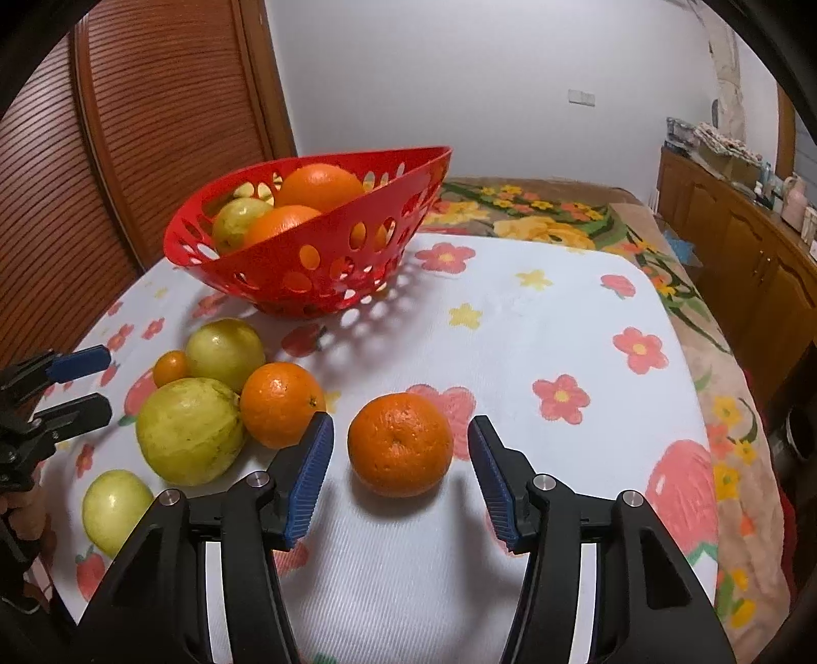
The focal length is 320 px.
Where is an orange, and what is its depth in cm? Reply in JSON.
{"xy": [401, 444], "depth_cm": 11.7}
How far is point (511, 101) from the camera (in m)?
1.405
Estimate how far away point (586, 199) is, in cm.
101.0
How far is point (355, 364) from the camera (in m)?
0.202
